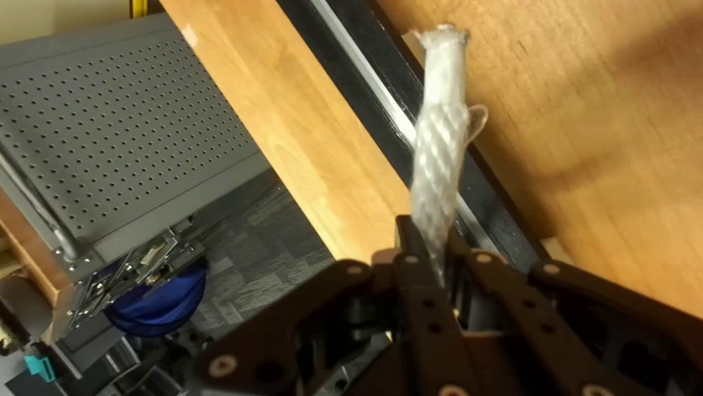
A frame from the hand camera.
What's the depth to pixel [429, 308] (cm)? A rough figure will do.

around 10 cm

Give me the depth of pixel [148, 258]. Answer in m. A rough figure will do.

around 1.21 m

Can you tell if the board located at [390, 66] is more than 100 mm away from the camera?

yes

